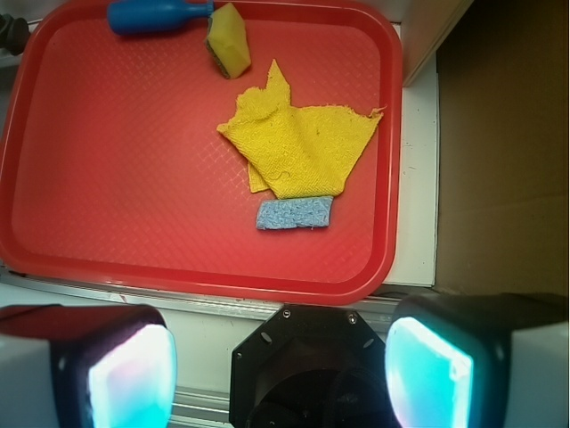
Is it the point at <71, 22> or the green sponge at <230, 40> that's farther from the camera?
Answer:
the point at <71, 22>
Please report the distance between the lens and the point at <139, 98>. No need to be exact. Don't use digits.
Answer:
two hundred ninety-seven millimetres
Q: distance between the point at <206, 59> and the green sponge at <230, 40>? No need to be exact. Don't use digits.
Answer:
forty-five millimetres
